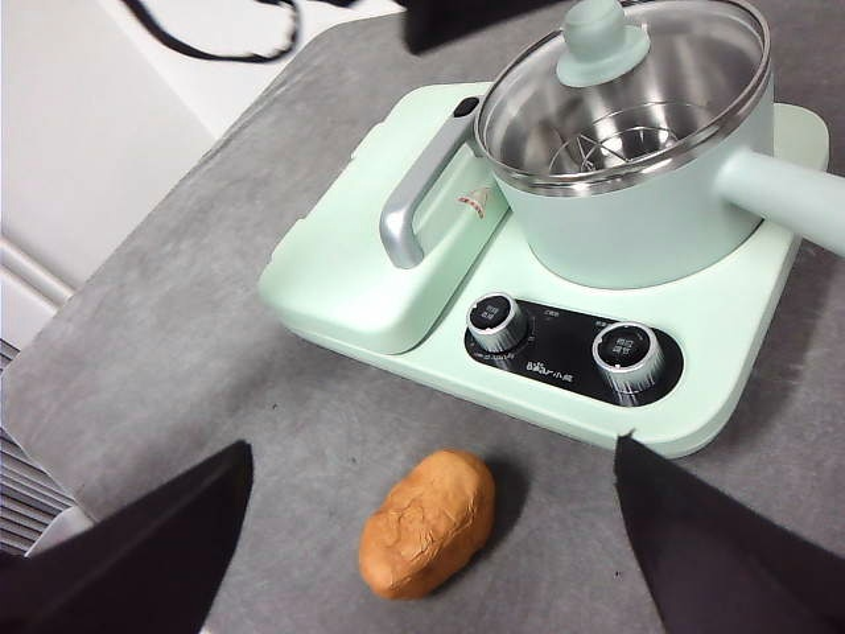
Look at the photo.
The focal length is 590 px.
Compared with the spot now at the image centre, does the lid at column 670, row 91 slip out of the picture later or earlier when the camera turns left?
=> earlier
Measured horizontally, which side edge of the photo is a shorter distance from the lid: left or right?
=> right
